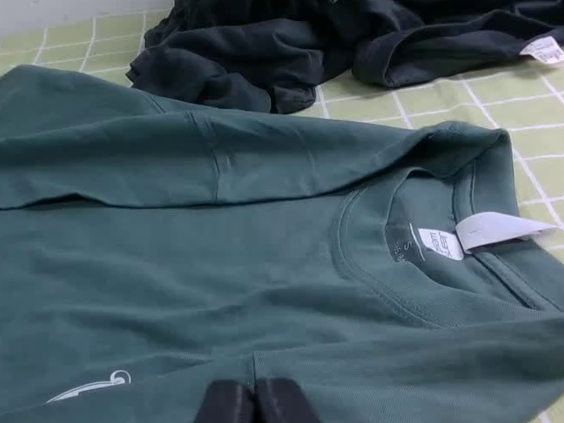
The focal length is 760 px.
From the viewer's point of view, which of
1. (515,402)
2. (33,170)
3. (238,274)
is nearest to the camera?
(515,402)

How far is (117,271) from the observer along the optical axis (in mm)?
365

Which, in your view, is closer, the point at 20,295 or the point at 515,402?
the point at 515,402

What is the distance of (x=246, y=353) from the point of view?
1.017 feet

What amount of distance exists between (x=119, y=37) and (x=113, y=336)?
1.300ft

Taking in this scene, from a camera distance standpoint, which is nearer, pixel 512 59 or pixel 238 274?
pixel 238 274

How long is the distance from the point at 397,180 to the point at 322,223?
49mm

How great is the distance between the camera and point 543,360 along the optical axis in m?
0.286

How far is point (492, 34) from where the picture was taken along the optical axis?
0.504 metres

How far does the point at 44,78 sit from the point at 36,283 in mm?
168

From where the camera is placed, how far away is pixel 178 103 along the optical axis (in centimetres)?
44.7

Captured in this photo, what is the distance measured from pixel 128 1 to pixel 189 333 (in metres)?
0.474

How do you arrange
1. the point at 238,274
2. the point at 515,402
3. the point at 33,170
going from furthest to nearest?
the point at 33,170
the point at 238,274
the point at 515,402

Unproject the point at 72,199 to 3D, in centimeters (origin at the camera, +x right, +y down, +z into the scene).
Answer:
(-12.0, -0.7, 43.2)

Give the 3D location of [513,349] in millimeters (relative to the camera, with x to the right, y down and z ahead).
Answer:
(85, 51, 287)

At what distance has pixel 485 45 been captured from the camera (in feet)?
1.616

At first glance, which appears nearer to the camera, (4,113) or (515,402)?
(515,402)

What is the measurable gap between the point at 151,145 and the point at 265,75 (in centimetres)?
10.4

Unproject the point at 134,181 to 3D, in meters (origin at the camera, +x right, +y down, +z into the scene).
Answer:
(-0.083, -0.017, 0.426)

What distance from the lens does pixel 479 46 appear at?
49.2 cm

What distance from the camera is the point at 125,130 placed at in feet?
1.393

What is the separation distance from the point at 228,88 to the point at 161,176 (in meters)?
0.083

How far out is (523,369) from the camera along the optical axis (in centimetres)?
28.7
